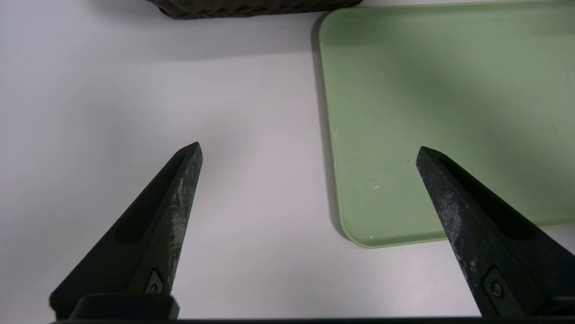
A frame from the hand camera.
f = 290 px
Input: The point at 544,189 — depth in centimetres?
Output: 32.6 centimeters
Input: The point at 294,167 is how far from the camera in centimetres?
Output: 31.5 centimeters
Input: The point at 226,261 is how far from the camera in centimetres?
Output: 29.8 centimeters
